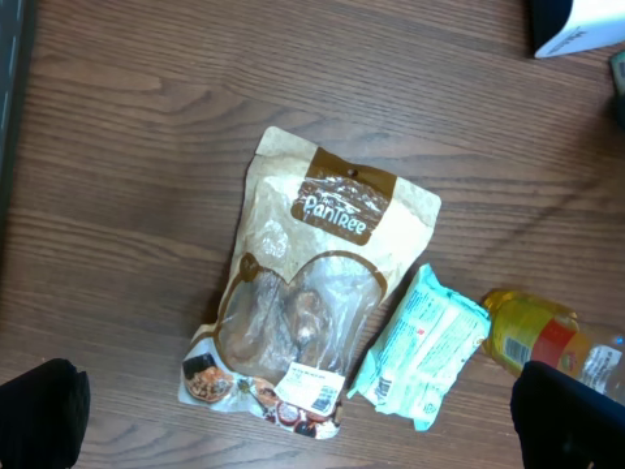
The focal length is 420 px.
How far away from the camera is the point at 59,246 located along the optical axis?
1.071 ft

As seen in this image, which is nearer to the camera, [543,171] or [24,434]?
[24,434]

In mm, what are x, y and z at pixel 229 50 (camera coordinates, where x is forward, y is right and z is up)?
(331, -66, 146)

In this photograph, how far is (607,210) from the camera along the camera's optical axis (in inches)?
15.25

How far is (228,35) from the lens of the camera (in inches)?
13.00

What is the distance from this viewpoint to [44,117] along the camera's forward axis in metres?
0.32

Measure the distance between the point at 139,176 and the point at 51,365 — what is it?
27.1cm

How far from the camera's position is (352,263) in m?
0.35

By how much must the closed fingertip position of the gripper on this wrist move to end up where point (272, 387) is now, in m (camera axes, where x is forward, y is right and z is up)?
(0.234, -0.025, -0.086)

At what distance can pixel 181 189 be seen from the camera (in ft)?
1.10

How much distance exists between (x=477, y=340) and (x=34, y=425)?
331mm

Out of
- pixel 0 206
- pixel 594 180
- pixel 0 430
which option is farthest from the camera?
pixel 594 180

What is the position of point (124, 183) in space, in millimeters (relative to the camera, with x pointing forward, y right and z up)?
(329, -151, 41)

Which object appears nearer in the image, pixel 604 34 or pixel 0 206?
pixel 0 206

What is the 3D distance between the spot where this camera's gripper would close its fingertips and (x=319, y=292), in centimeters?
24.3

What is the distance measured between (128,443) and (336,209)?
0.27m

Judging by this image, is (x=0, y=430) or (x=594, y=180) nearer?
(x=0, y=430)

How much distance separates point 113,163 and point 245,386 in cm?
20.5

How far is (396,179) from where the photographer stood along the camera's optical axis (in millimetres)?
348

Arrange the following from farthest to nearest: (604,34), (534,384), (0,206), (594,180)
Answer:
(594,180)
(604,34)
(0,206)
(534,384)

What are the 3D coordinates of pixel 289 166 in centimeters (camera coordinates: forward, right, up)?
(32.9, -1.8, 5.3)

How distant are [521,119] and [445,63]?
8.1 centimetres

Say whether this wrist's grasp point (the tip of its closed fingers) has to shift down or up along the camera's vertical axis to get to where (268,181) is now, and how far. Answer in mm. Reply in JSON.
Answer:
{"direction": "up", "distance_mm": 75}

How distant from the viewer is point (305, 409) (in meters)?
0.33

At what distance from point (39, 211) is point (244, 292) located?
17.7cm

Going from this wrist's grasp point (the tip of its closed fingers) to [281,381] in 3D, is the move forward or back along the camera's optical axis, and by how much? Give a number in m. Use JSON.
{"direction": "forward", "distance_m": 0.228}

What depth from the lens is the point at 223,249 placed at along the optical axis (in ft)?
1.13
